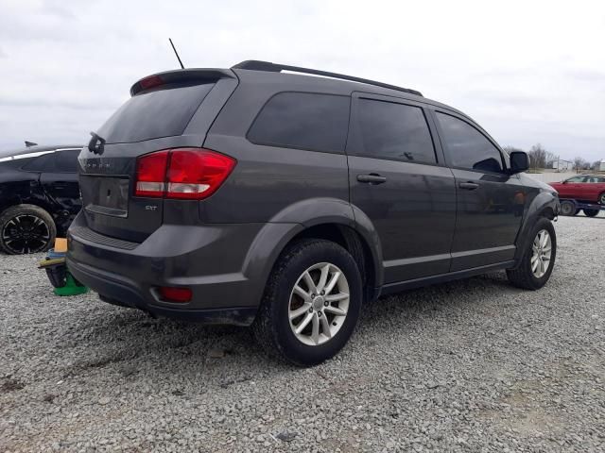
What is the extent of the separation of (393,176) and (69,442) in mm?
2452

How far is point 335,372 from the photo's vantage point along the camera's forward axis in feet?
9.48

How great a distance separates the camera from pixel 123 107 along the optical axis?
3.21 metres

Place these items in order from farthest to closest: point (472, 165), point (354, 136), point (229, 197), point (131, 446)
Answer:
1. point (472, 165)
2. point (354, 136)
3. point (229, 197)
4. point (131, 446)

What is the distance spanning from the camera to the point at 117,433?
7.20 feet

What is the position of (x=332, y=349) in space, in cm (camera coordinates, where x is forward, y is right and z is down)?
(300, 19, 78)

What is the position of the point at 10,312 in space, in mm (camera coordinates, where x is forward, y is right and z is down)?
(3855, -2358, 699)

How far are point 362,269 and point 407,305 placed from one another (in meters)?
1.30

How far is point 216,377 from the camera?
279 cm

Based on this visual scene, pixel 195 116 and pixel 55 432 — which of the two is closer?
pixel 55 432

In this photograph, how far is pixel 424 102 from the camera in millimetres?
3906

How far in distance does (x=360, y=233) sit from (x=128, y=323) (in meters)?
1.92

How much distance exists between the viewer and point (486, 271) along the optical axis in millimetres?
4359

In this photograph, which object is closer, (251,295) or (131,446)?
(131,446)

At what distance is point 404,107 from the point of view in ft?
12.0

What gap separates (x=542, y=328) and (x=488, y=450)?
196 centimetres

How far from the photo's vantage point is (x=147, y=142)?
2.62 m

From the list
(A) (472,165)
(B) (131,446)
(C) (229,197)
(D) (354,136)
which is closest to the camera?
(B) (131,446)

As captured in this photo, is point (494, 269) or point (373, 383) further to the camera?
point (494, 269)

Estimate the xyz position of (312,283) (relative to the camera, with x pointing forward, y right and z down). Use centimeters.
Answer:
(286, 6, 34)

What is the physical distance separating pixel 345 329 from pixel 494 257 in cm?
203

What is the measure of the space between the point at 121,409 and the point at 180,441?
0.45 meters

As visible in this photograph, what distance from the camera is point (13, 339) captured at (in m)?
3.29
